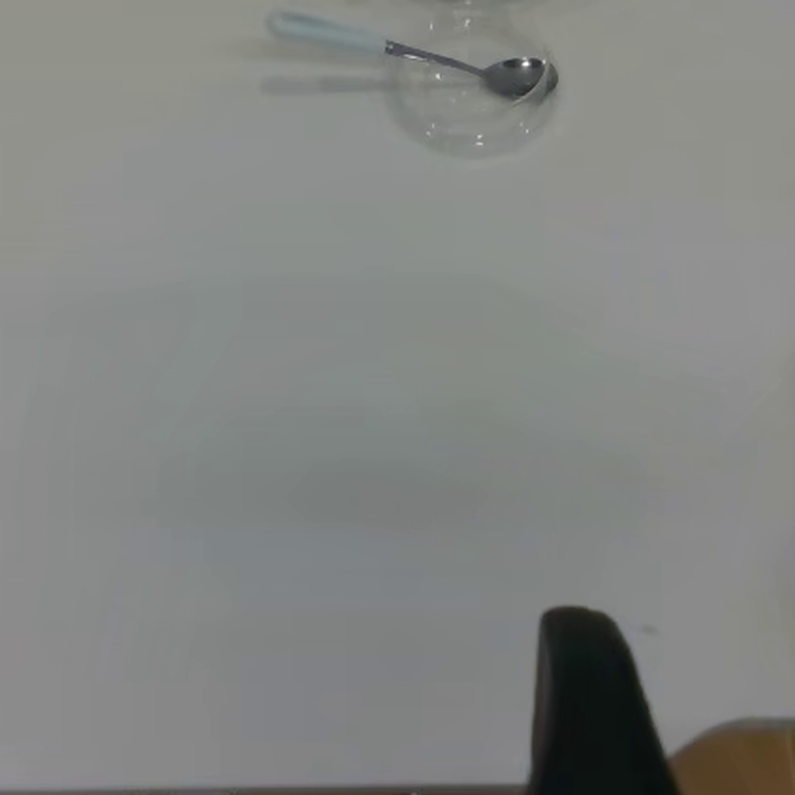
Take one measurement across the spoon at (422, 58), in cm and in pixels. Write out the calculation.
Physical size: about 15.2 cm
Edge pixels: (269, 29), (555, 84)
Size in the image = sqrt((555 - 269)^2 + (84 - 29)^2) = 291 px
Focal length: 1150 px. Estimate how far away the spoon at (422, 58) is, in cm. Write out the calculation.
Distance = focal length * physical size / size in the image = 1150 * 15.2 / 291 = 60.1 cm
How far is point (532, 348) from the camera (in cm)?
52.6
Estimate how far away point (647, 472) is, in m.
0.497
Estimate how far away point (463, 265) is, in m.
0.546
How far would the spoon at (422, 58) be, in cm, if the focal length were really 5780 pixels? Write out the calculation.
Distance = focal length * physical size / size in the image = 5780 * 15.2 / 291 = 301.9 cm
